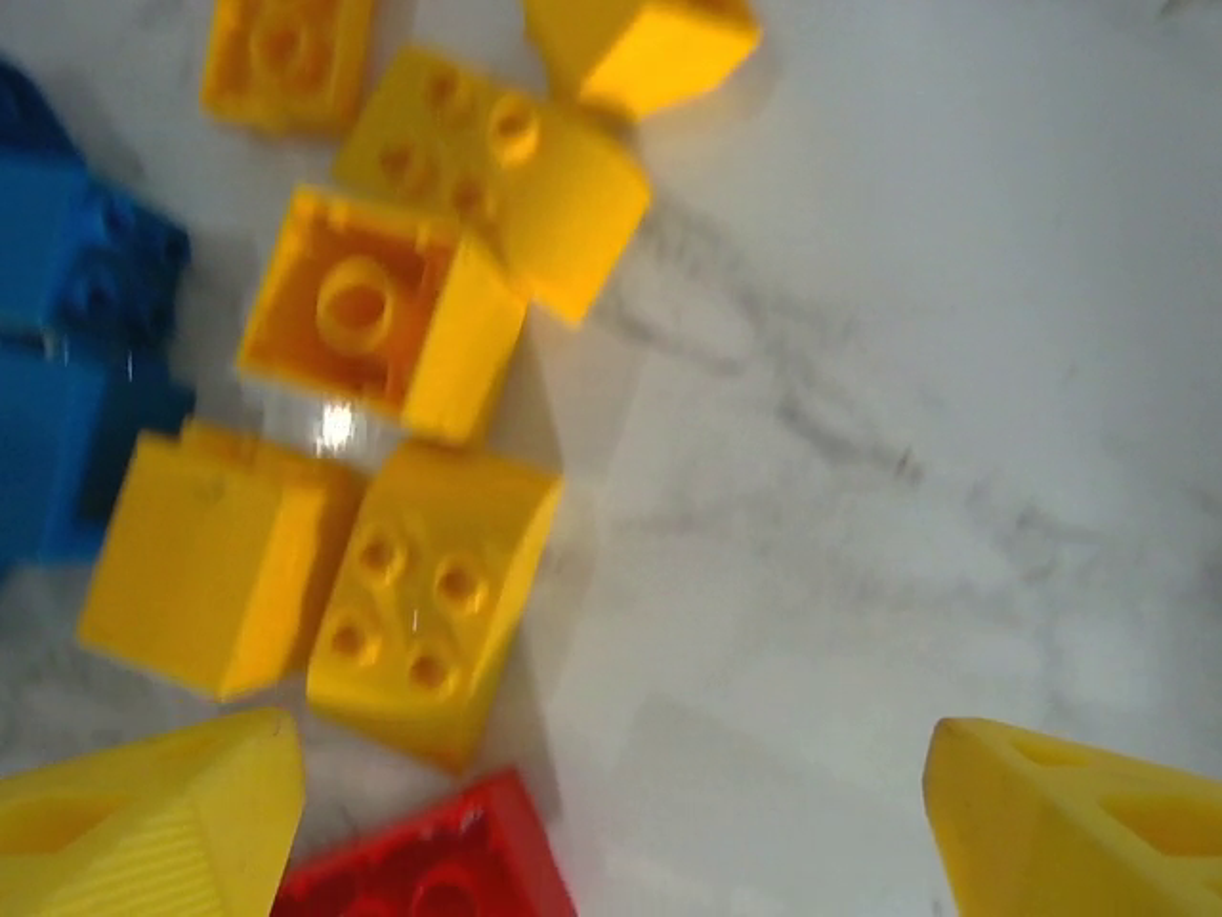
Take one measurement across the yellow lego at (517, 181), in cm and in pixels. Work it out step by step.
Physical size ~ 5.7 cm
Endpoints: (375, 94), (622, 246)
Size in the image = sqrt((622 - 375)**2 + (246 - 94)**2) = 290 px
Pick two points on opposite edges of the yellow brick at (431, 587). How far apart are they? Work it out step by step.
Physical size ~ 5.7 cm
Endpoints: (381, 739), (477, 453)
Size in the image = sqrt((477 - 381)**2 + (739 - 453)**2) = 302 px
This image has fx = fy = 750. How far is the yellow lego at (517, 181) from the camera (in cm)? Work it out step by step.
Distance = focal length * physical size / size in the image = 750 * 5.7 / 290 = 14.7 cm
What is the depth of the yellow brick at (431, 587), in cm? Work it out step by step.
Distance = focal length * physical size / size in the image = 750 * 5.7 / 302 = 14.2 cm
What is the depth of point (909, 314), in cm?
14.6
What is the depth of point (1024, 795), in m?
0.07
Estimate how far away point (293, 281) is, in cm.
12.3
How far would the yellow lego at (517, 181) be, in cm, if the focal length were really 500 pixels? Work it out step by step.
Distance = focal length * physical size / size in the image = 500 * 5.7 / 290 = 9.8 cm
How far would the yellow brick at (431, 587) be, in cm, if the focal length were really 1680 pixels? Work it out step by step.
Distance = focal length * physical size / size in the image = 1680 * 5.7 / 302 = 31.7 cm
